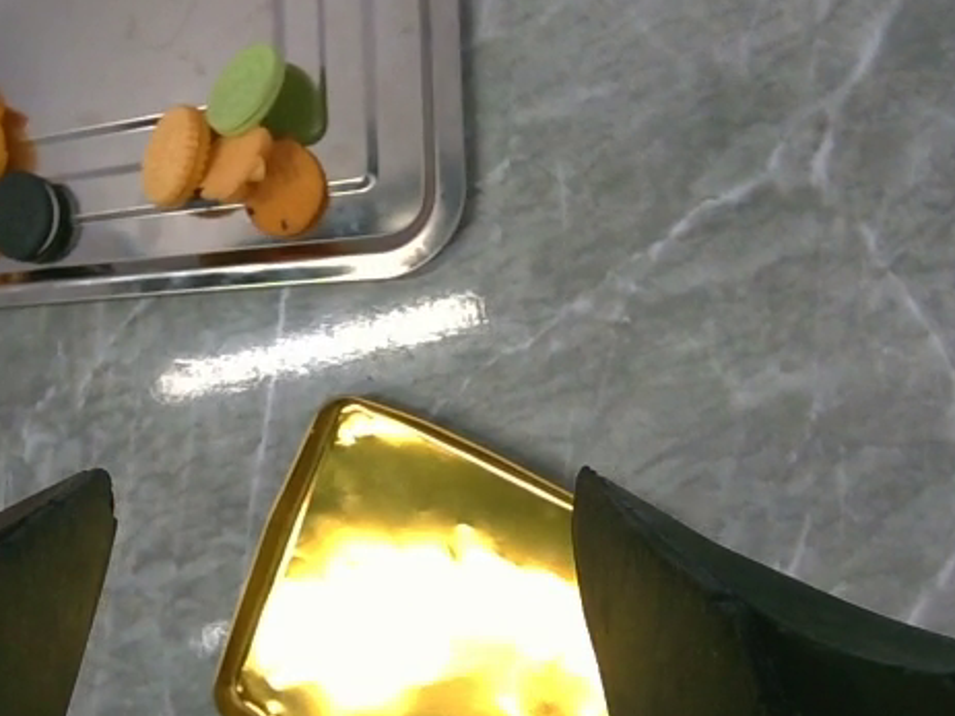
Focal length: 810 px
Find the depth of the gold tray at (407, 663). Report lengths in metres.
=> 0.370 metres
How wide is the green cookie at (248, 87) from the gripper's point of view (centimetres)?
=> 4.4 centimetres
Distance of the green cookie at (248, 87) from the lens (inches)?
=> 14.0 inches
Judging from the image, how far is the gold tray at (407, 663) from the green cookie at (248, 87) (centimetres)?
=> 26.8 centimetres
